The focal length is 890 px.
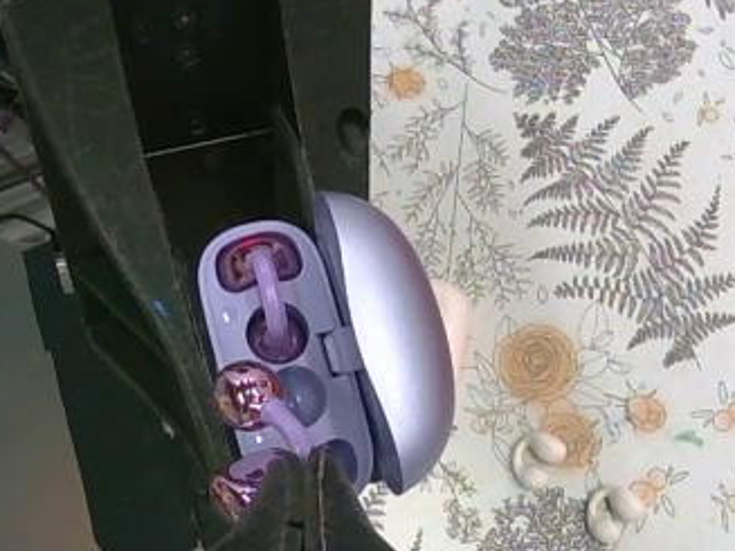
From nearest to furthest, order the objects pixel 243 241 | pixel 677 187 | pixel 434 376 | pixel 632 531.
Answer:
pixel 434 376 → pixel 243 241 → pixel 632 531 → pixel 677 187

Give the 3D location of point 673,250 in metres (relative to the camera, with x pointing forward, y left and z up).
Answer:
(0.456, -0.153, 0.011)

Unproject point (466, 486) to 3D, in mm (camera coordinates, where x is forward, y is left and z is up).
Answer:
(432, -49, -105)

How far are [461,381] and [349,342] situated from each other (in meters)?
0.285

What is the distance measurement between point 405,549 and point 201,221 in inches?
10.10

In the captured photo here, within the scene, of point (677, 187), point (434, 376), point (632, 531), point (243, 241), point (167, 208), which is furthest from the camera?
point (677, 187)

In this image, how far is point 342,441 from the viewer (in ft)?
0.581

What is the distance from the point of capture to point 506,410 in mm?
441

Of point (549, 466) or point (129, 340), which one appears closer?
point (129, 340)

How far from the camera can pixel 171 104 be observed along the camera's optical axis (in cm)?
21.2

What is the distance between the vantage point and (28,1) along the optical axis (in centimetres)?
17.3

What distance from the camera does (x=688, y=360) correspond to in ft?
1.435

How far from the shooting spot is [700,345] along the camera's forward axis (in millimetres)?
439

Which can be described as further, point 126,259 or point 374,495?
point 374,495

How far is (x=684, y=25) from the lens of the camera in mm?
495

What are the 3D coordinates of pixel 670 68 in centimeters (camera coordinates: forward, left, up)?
(48.9, -16.0, 10.8)

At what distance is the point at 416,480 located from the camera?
0.545ft

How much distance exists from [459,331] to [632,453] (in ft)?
0.333

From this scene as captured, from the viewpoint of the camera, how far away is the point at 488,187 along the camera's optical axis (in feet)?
1.578

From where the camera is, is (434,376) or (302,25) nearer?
(434,376)

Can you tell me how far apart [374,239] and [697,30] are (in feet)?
1.267

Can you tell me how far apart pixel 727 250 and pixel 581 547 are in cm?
16.5

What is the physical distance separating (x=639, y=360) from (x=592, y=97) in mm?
145
